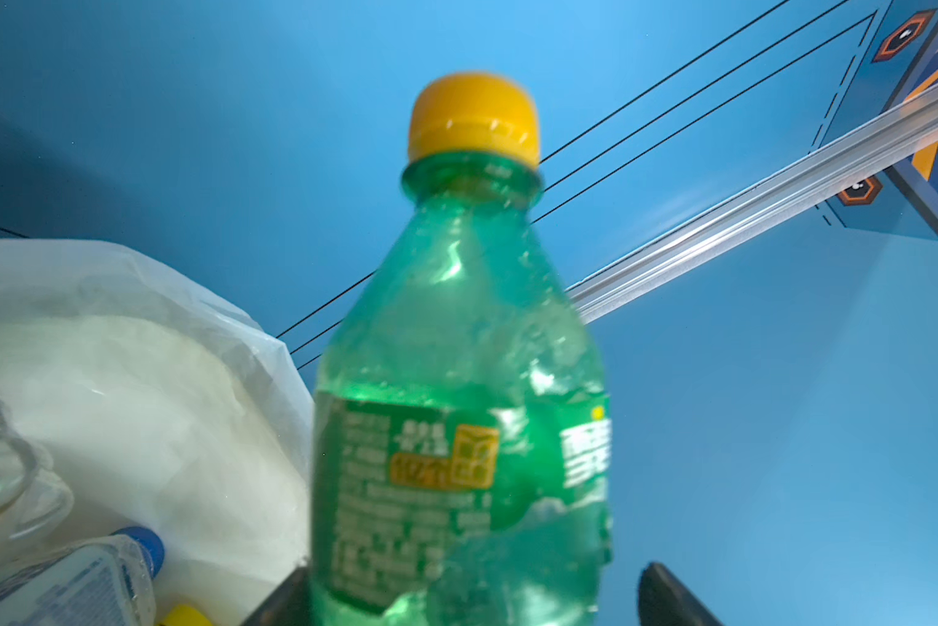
how far left right up down to get on the yellow cap at (x=472, y=111)
Roughly 0.0 centimeters to the left and 9.1 centimeters up.

tool tip to the green label, distance please
3.7 centimeters away.

Depth of the yellow cap at (x=472, y=111) from the viewer?
That's 9.1 centimeters.

